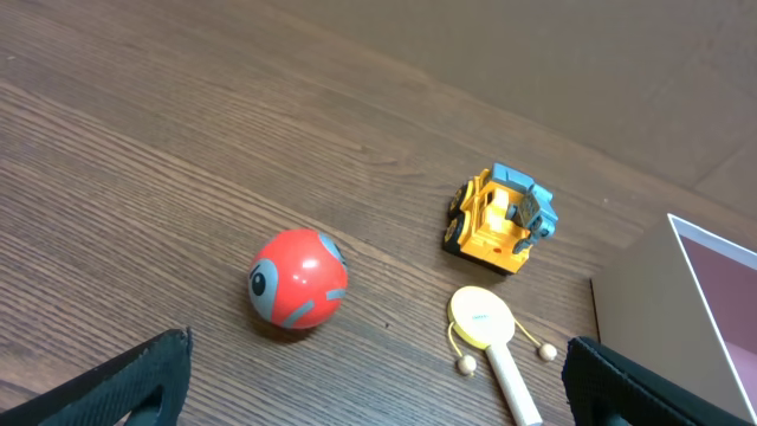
Sorting the image centre and the yellow toy truck by x ascending, which comes first, the centre or the object?
A: the centre
B: the object
A
If the two objects switched spots, which would shift left in the camera's view, the yellow toy truck or the red ball?
A: the yellow toy truck
B: the red ball
A
To place a caption next to the red ball inside the gap between the red ball and the gripper, should it sit to the left or right of the red ball?
A: left
B: right
B
